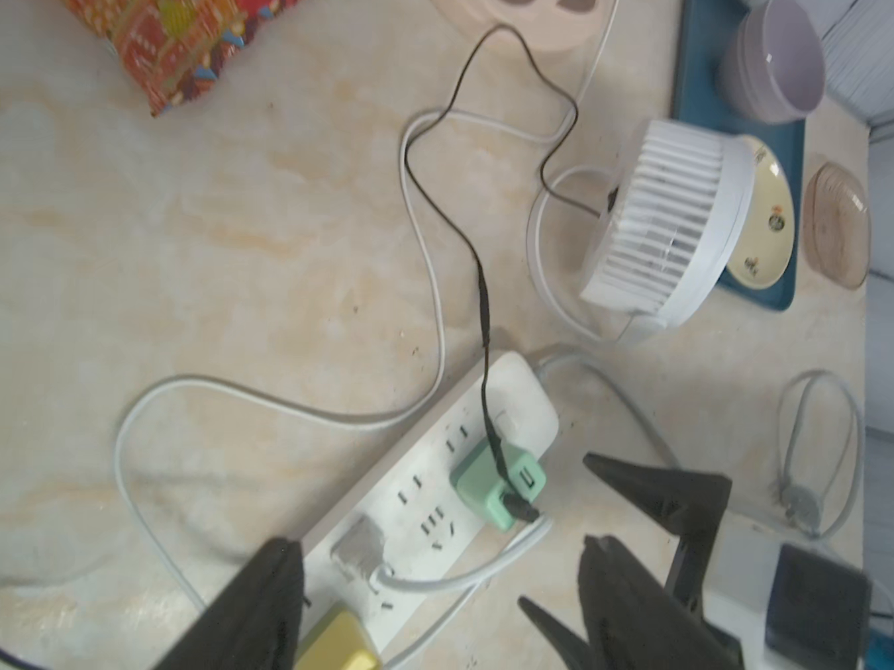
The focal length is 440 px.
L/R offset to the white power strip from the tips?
0.009 meters to the left.
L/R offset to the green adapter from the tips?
0.033 meters to the right.
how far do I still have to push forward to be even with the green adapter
0.123 meters.
